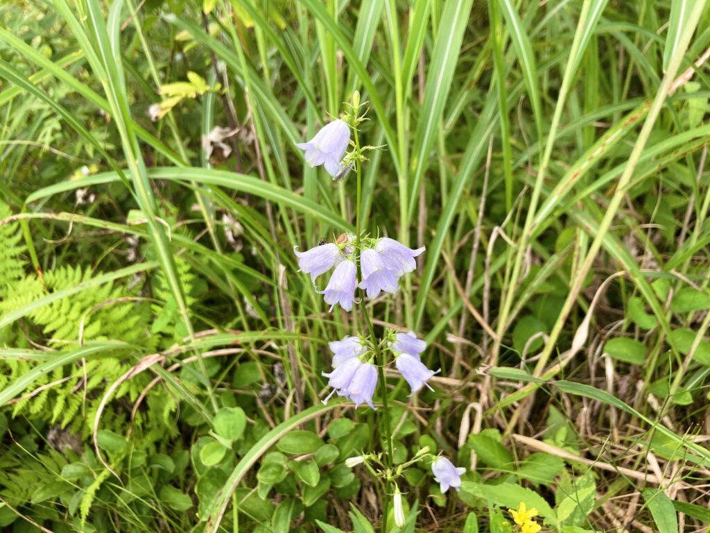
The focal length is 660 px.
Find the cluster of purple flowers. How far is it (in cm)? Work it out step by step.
Location: (374, 282)
Endpoints: (319, 130), (402, 523)
Size in pixels = √((402 − 319)² + (523 − 130)²) = 402 px
True size ≈ 15.3 cm
Depth = focal length × true size / size in pixels = 660 × 15.3 / 402 = 25.1 cm
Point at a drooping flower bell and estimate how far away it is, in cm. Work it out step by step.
Location: (328, 147)
Endpoints: (318, 166), (342, 121)
Size in pixels = √((342 − 318)² + (166 − 121)²) = 51 px
True size ≈ 1.9 cm
Depth = focal length × true size / size in pixels = 660 × 1.9 / 51 = 24.6 cm
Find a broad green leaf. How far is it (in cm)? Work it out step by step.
Location: (299, 442)
Endpoints: (276, 445), (322, 441)
Size in pixels = √((322 − 276)² + (445 − 441)²) = 46 px
True size ≈ 2.3 cm
Depth = focal length × true size / size in pixels = 660 × 2.3 / 46 = 33.0 cm
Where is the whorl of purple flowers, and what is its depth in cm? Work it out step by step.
Location: (345, 271)
Endpoints: (302, 271), (416, 264)
Size in pixels = √((416 − 302)² + (271 − 264)²) = 114 px
True size ≈ 4.3 cm
Depth = focal length × true size / size in pixels = 660 × 4.3 / 114 = 24.9 cm
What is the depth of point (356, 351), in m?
0.270
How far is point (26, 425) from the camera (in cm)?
40.4
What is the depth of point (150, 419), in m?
0.399
